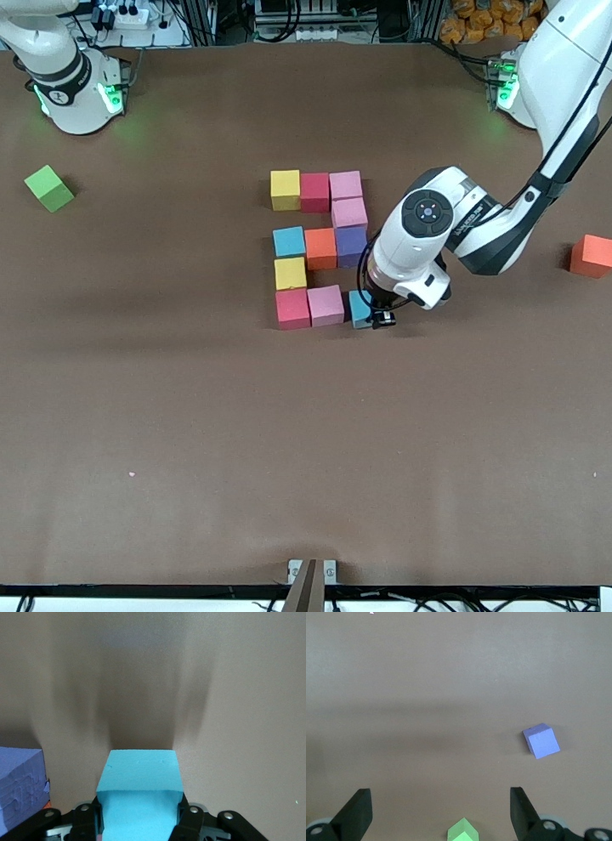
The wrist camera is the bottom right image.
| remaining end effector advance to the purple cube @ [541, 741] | 0.374 metres |
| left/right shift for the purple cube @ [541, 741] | Right 0.209 metres |
